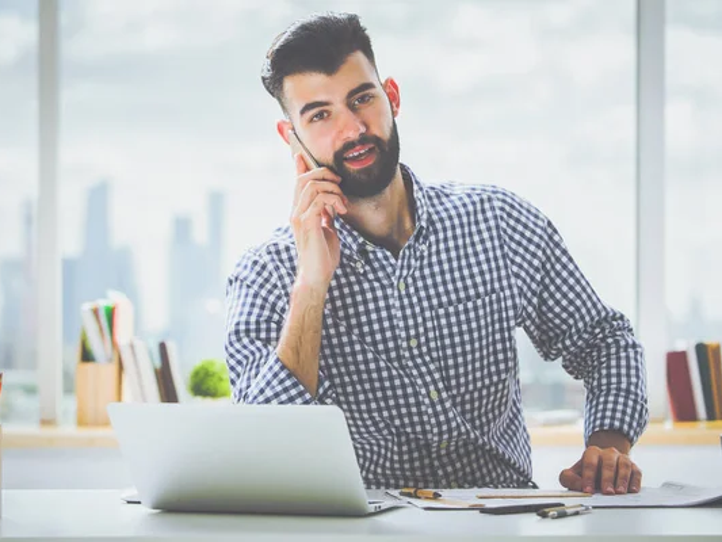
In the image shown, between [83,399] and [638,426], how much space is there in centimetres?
210

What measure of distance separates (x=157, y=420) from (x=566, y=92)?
2.78m

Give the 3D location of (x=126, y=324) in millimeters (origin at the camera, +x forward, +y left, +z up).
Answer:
(3680, 779, -178)

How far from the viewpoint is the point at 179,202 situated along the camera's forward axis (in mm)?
3823

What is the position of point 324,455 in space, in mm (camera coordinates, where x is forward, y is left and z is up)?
(1345, 44, -225)

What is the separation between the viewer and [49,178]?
3792mm

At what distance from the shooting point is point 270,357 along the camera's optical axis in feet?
6.57

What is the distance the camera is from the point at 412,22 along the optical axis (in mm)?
3864

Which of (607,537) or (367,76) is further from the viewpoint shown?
(367,76)

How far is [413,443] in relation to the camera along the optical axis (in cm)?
217

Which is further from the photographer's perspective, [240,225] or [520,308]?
[240,225]

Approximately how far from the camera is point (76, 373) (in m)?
3.61

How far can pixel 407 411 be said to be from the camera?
216 centimetres

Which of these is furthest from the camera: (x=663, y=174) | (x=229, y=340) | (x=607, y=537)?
(x=663, y=174)

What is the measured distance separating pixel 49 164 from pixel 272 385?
7.09ft

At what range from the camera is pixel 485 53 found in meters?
3.86

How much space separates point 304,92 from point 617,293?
1988 mm

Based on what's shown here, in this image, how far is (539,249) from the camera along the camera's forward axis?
7.45 ft

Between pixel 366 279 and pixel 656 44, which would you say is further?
pixel 656 44

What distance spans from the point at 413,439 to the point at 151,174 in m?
1.97

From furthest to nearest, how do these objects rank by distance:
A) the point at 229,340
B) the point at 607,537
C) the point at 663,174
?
the point at 663,174 → the point at 229,340 → the point at 607,537

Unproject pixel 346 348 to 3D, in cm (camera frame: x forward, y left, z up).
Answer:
(218, 3, -15)

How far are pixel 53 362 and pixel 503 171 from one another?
169 centimetres
